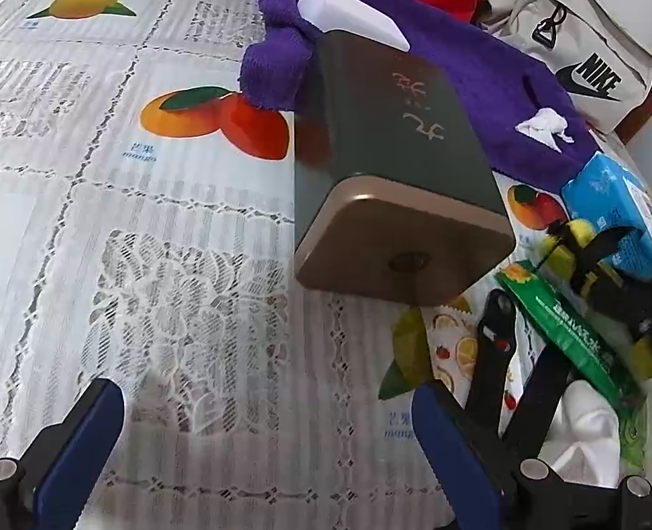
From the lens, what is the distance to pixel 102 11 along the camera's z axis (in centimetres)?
23.4

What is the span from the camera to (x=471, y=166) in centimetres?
16.3

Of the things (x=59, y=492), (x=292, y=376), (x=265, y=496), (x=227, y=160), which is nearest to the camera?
(x=59, y=492)

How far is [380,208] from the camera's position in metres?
0.136

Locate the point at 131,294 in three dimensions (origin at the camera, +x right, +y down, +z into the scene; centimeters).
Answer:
(-7.4, 1.1, 14.4)

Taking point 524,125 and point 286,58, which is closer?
point 286,58

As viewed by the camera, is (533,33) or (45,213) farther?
(533,33)

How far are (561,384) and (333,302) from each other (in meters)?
0.131

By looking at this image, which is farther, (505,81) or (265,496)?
(505,81)

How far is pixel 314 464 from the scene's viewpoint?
0.138 meters

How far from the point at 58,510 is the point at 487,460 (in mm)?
86

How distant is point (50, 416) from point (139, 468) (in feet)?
0.118

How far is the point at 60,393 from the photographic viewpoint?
11.5 cm

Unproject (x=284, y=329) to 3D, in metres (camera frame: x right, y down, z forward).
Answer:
(-0.017, 0.026, 0.163)

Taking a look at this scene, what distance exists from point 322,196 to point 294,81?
0.103 m

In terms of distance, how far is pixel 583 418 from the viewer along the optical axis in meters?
0.164

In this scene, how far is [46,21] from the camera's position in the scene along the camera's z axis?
0.210m

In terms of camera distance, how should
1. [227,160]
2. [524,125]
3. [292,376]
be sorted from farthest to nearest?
1. [524,125]
2. [227,160]
3. [292,376]

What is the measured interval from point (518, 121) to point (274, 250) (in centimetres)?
30.8

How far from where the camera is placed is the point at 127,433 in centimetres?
11.9

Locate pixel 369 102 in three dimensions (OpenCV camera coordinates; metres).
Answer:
(0.019, -0.066, 0.159)

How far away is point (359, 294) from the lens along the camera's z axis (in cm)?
18.4

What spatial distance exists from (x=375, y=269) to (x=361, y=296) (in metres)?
0.024
